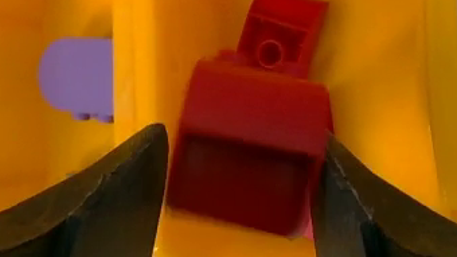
Depth of the red lego at (257, 123) from the viewer? Report lengths in mm. Leave out the unit. -> 148
how much to nudge the hand left or right for the red lego at (257, 123)
Report lengths in mm. -> 6 right
